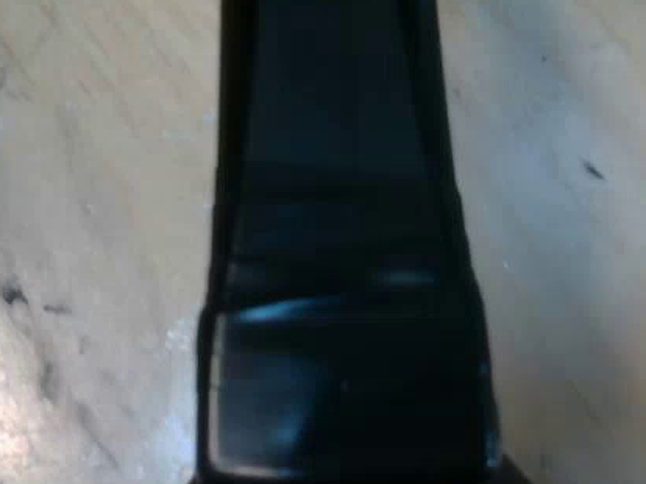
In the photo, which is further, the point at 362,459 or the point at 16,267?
the point at 16,267

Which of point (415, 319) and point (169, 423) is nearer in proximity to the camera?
point (415, 319)

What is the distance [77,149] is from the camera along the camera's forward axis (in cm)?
17.5

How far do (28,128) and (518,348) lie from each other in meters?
0.097

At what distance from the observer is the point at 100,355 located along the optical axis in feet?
0.549

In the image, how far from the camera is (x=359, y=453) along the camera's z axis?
7.9 centimetres

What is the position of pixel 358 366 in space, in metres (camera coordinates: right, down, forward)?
(0.003, 0.011, 0.081)

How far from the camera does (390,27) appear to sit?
0.089m

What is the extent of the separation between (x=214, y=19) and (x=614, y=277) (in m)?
0.087

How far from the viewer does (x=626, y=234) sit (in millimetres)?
169

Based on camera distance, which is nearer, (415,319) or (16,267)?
(415,319)

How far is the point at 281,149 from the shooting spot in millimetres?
85

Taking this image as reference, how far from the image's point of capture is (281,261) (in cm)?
8.3

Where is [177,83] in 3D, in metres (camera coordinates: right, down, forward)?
(-0.027, -0.029, 0.177)

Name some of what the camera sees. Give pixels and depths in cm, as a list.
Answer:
- handle (339, 191): 8.4 cm

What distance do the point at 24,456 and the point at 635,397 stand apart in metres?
0.106

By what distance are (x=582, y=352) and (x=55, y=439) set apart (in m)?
0.093

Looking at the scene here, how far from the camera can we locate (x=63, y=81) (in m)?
0.178
